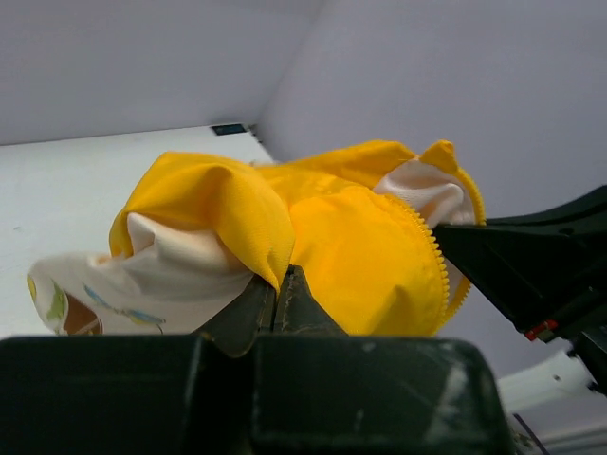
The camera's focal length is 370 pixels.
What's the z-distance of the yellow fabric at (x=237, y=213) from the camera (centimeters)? Around 13.0 centimeters.
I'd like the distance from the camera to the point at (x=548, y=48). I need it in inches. That's 24.1 inches.
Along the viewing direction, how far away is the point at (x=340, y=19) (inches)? That's 32.8 inches.
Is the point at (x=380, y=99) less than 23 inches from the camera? Nope
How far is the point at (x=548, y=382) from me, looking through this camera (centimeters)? Looks like 51.1 centimeters.
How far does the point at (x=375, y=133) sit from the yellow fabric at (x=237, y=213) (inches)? About 30.9 inches.
